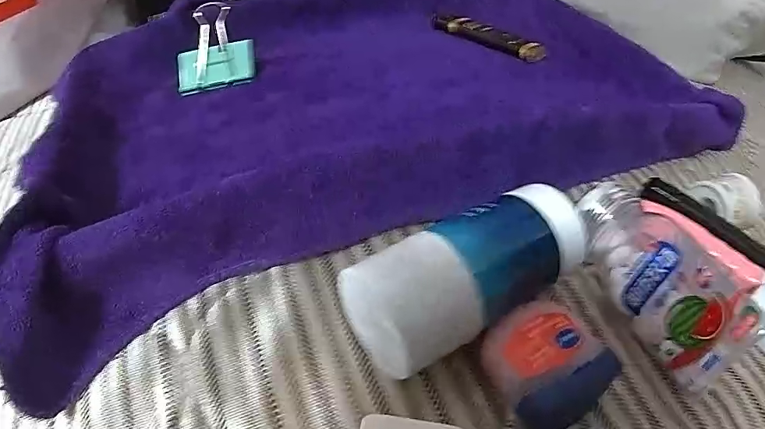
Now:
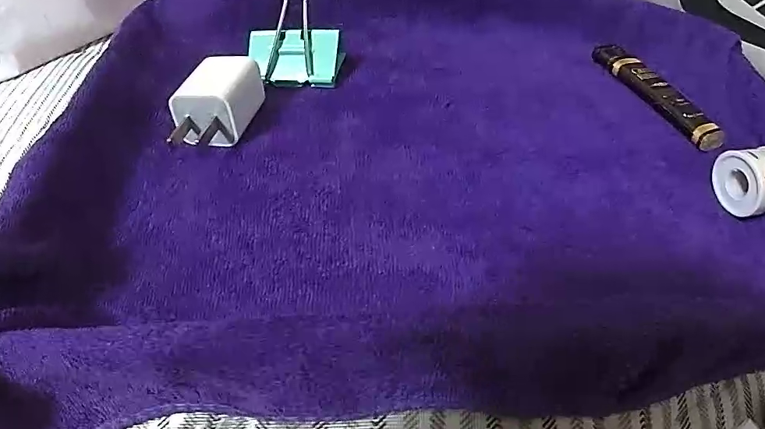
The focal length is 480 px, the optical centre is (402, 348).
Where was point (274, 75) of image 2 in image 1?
[206, 81]
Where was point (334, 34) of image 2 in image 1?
[246, 43]
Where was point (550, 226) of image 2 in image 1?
[438, 120]
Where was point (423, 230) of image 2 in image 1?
[353, 139]
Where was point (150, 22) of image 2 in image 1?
[91, 64]
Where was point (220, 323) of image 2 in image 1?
[254, 171]
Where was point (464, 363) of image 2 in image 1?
[416, 165]
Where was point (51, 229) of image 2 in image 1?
[72, 190]
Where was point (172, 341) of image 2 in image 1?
[222, 189]
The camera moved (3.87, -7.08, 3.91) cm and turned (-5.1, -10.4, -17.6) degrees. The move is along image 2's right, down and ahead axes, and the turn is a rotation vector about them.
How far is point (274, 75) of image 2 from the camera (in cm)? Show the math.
Same point in image 1: (206, 81)
Lens distortion: too large to triangulate
Depth by eye ≈ 17.8 cm
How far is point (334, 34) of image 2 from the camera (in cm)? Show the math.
Same point in image 1: (246, 43)
Lens distortion: too large to triangulate
Depth by eye ≈ 17.1 cm
